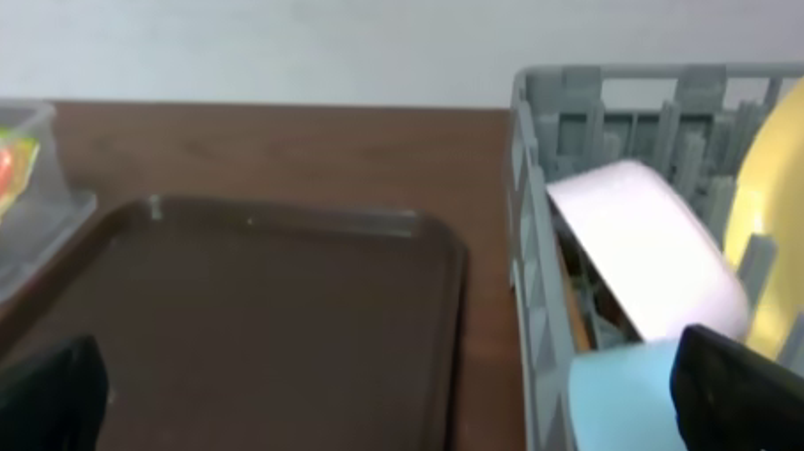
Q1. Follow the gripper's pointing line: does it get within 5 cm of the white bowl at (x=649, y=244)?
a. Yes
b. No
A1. b

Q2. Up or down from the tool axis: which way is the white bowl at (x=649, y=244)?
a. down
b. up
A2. a

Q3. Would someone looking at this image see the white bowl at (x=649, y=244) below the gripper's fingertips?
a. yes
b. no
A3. b

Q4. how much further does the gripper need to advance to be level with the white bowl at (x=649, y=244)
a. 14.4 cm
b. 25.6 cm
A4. a

